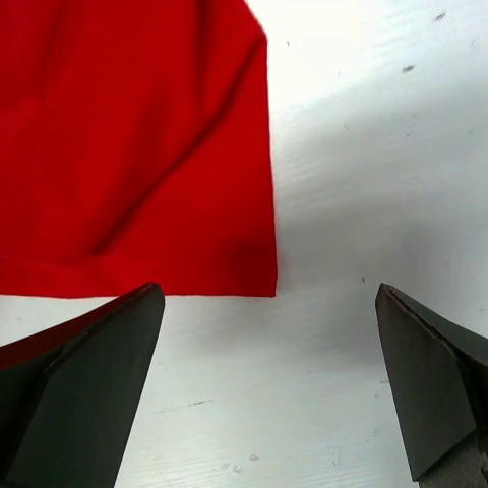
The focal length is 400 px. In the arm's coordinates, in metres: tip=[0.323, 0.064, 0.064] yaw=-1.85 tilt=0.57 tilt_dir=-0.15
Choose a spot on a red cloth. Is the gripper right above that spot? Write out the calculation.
Red cloth: at (115, 132)
Going straight down, the gripper lands at: (282, 249)
Gap right in the picture ≈ -0.073 m
Gap up in the picture ≈ 0.056 m
Picture right, in the arm's axes = (cos(yaw), sin(yaw)) = (cos(-1.85), sin(-1.85)) = (-0.276, -0.961)
Picture up, in the arm's axes = (-sin(yaw), cos(yaw)) = (0.961, -0.276)
Move = gap right · picture right + gap up · picture up = -0.073 · (-0.276, -0.961) + 0.056 · (0.961, -0.276) = (0.074, 0.055) m
New position = tip + move = (0.323, 0.064) + (0.074, 0.055) = (0.397, 0.119) m
Length of the move = √(0.074² + 0.055²) = 0.092 m
Lined up (within 0.02 m)? 0.092 ≥ 0.02, so no
